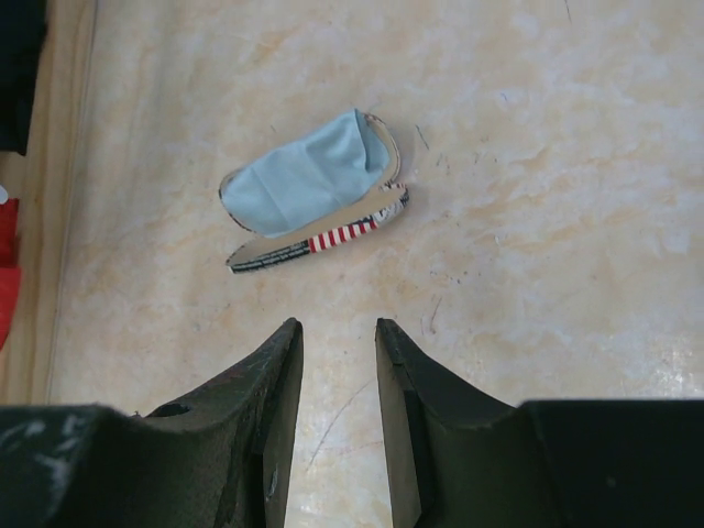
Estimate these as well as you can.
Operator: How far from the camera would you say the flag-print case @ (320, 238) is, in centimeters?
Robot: 30.7 cm
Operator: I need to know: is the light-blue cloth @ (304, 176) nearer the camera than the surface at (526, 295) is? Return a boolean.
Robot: false
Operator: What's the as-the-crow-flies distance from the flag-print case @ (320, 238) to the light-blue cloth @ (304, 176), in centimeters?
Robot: 6.2 cm
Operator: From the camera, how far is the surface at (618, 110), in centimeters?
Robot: 28.2 cm
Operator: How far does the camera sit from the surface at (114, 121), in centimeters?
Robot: 53.0 cm
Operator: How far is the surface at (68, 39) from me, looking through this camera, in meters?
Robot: 0.554 m
